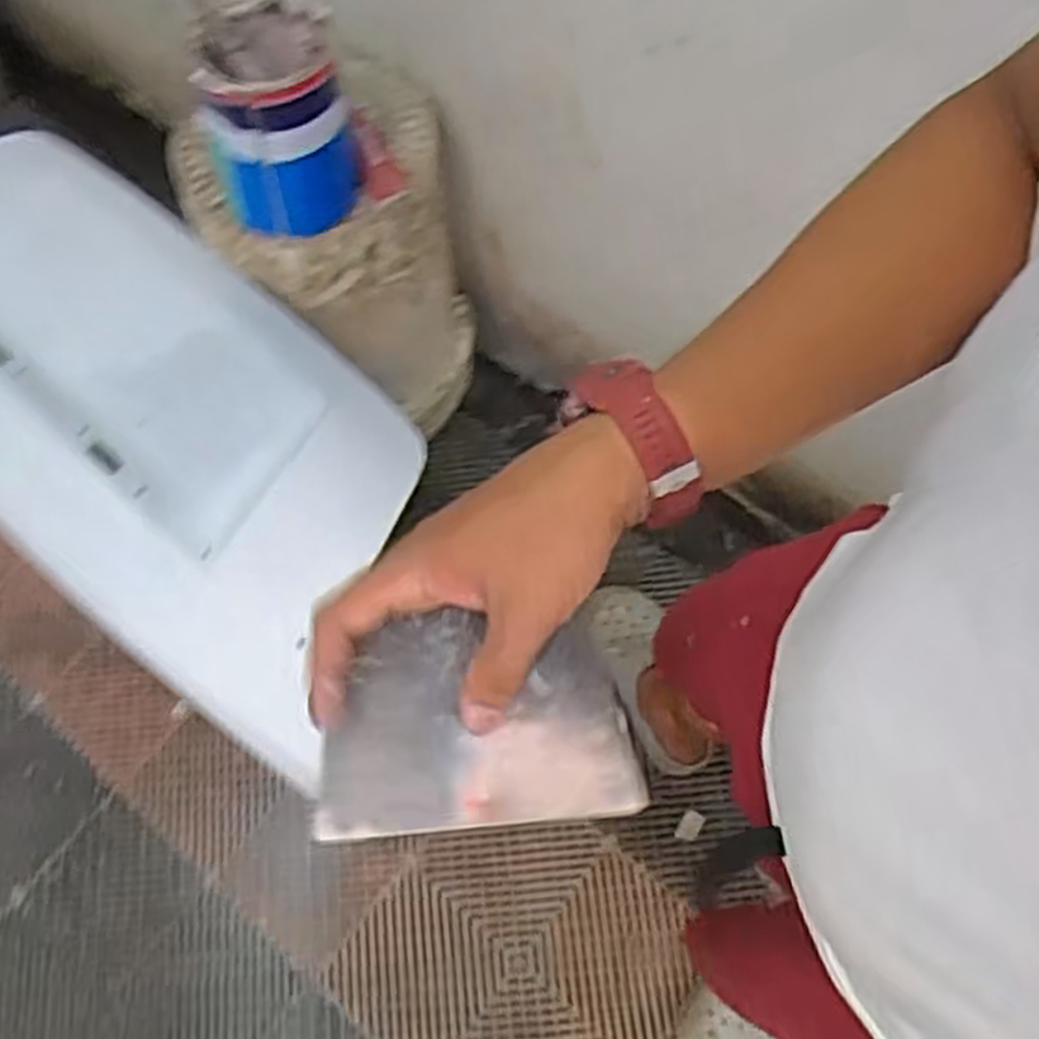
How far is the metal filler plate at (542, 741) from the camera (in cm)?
44.7
